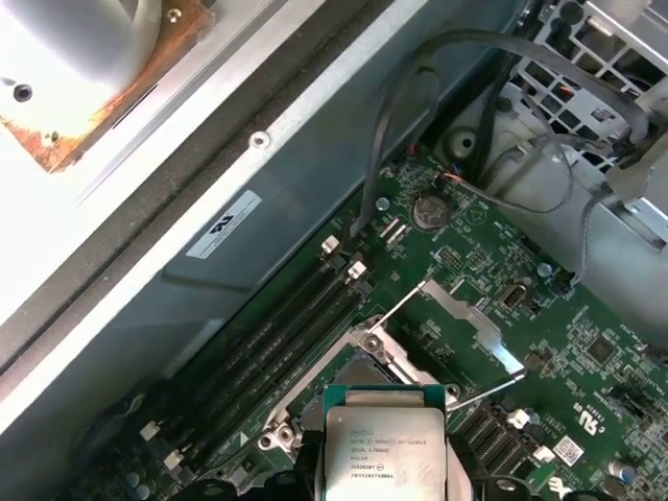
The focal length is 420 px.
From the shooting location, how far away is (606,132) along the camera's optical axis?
0.222 metres

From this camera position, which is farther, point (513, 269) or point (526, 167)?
point (526, 167)

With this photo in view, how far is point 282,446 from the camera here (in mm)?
229

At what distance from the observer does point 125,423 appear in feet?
0.788

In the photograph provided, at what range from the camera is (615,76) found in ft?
0.631

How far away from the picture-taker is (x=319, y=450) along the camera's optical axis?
0.144 m

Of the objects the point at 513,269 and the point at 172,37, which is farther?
the point at 172,37

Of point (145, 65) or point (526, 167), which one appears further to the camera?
point (145, 65)

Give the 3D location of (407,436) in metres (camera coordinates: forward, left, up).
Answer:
(0.150, -0.026, -0.066)

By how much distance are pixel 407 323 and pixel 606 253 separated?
0.132 m

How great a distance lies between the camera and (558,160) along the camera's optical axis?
258mm

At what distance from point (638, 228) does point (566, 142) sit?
7.1cm

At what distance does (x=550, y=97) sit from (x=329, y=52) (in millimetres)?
186

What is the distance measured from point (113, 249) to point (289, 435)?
0.167 m

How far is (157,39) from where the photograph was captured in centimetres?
28.4

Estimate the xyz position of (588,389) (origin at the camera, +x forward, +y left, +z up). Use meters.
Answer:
(0.229, -0.142, -0.076)

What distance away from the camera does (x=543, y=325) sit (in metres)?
0.235

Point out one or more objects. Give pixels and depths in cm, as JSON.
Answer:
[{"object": "cpu cover", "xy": [467, 314], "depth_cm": 23.7}]
